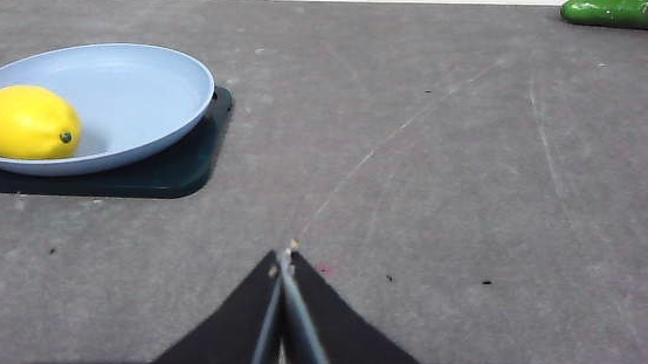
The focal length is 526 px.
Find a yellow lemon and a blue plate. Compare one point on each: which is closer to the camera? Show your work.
Yellow lemon: pixel (29, 123), depth ≈ 34.1 cm
Blue plate: pixel (135, 94), depth ≈ 45.5 cm
Depths: 34.1 < 45.5
Answer: yellow lemon
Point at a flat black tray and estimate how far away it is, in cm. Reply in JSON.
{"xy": [181, 177], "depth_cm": 36.4}
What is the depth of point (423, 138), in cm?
42.2
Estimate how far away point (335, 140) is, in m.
0.418
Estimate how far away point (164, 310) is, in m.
0.276
